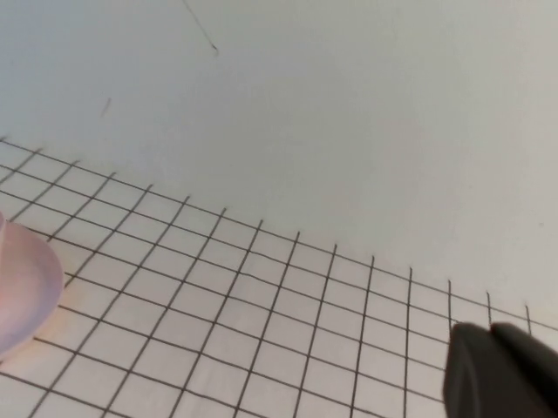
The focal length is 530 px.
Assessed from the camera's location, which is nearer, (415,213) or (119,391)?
(119,391)

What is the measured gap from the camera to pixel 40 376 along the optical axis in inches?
16.79

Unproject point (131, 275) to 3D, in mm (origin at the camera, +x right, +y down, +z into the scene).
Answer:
(-141, 61, 528)

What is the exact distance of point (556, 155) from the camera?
1.622 feet

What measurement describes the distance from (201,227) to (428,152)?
0.261 meters

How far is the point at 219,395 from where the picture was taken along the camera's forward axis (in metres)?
0.457

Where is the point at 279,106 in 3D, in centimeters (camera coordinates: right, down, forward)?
(0.8, -11.0, 53.2)

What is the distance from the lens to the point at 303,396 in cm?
47.6

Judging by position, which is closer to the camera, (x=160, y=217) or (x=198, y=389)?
(x=198, y=389)

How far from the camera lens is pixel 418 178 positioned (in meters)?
0.543

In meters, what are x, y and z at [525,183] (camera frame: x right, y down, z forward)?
(0.247, -0.031, 0.519)

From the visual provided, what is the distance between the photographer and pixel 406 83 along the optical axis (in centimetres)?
48.1

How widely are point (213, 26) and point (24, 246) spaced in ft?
0.909

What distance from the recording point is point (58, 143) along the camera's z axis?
644 millimetres

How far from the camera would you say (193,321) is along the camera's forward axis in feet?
1.668

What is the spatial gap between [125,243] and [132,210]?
5.4 cm

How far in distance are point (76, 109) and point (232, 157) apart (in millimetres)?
191

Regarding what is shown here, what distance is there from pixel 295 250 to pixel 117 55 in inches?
11.36

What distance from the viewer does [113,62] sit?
0.563 metres

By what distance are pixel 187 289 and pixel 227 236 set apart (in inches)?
3.76

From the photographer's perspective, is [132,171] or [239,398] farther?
[132,171]
